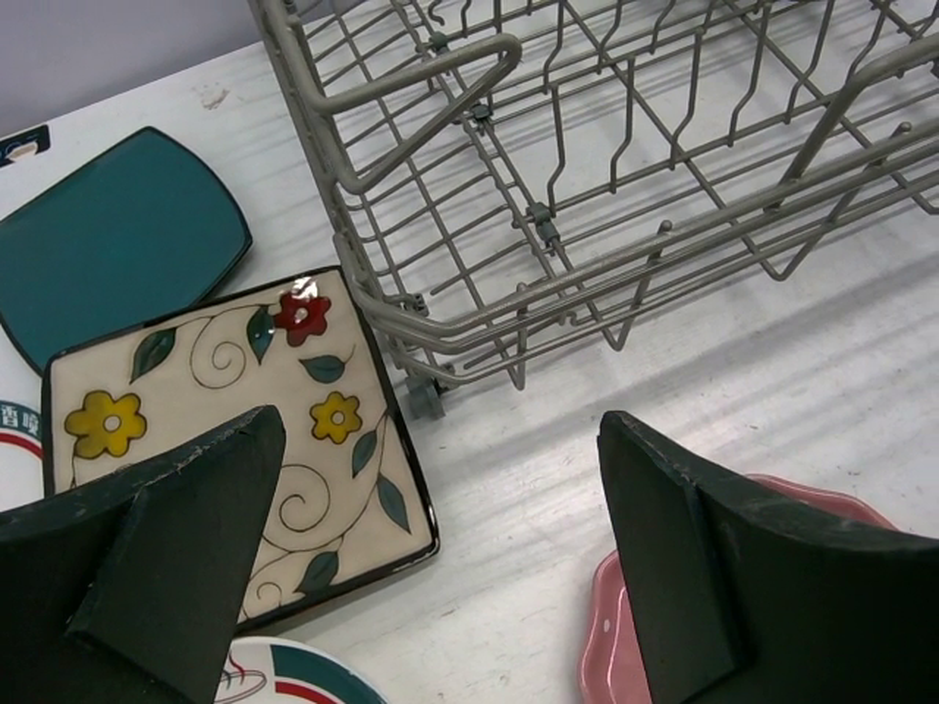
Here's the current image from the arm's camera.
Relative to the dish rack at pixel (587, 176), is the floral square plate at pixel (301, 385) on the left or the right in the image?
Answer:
left
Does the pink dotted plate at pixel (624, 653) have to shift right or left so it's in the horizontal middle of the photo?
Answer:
left
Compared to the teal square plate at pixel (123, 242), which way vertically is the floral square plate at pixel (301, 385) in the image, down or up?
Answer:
down
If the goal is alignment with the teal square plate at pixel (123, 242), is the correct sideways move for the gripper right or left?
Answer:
left
